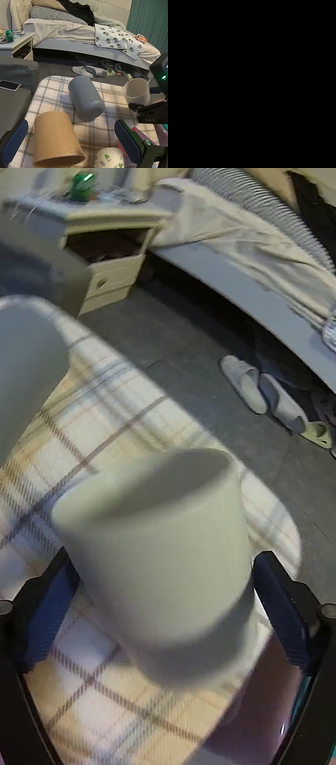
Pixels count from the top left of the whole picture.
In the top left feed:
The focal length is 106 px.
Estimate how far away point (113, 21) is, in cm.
126.2
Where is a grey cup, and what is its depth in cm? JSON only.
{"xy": [85, 98], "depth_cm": 23.9}
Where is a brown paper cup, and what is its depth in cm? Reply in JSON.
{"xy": [56, 137], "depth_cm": 14.1}
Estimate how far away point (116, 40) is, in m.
1.080
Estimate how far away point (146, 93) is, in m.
0.196
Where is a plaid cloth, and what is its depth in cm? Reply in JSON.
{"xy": [57, 89], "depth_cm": 33.6}
